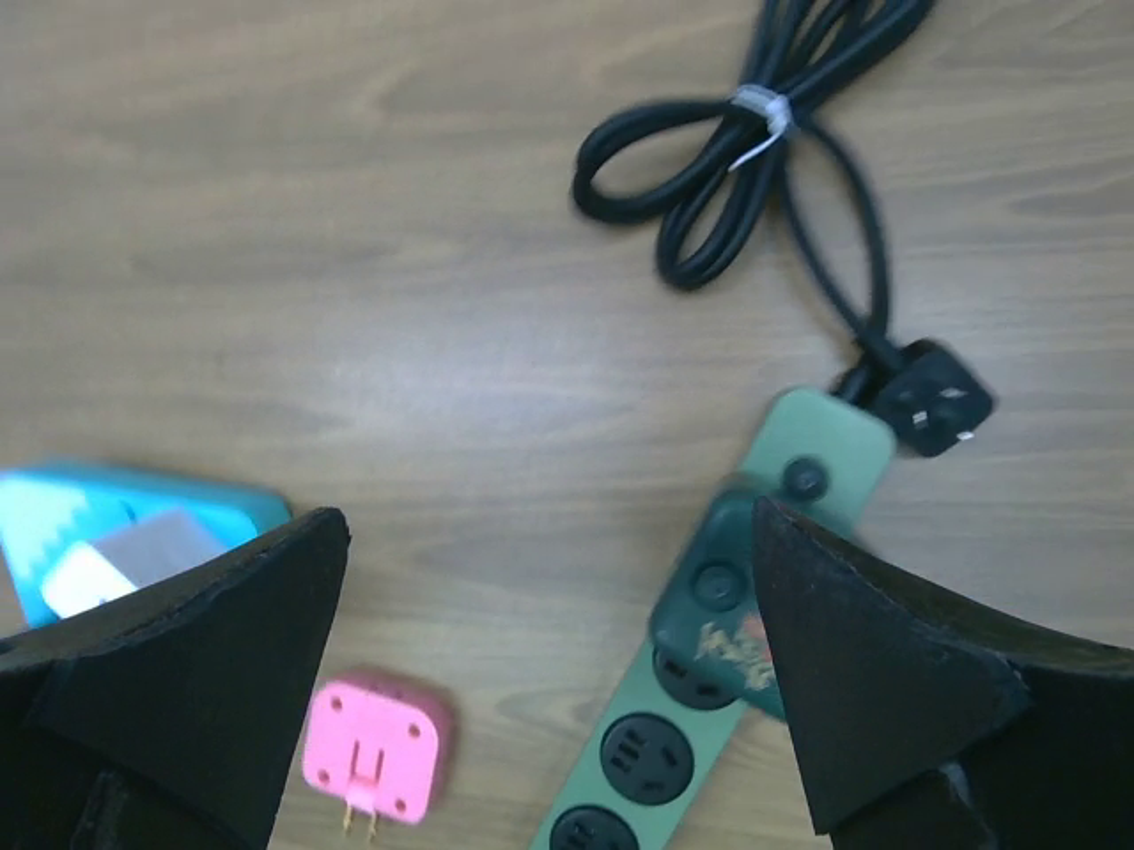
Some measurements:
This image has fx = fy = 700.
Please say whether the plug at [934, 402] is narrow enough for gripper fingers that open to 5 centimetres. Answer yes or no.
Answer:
Yes
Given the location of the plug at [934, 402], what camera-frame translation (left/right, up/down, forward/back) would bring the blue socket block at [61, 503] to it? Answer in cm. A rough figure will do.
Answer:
right: 36, up: 4, back: 7
